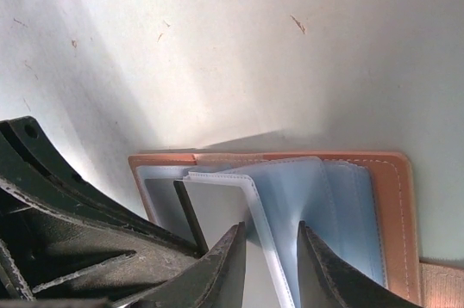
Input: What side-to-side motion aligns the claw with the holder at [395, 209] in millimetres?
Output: 41 right
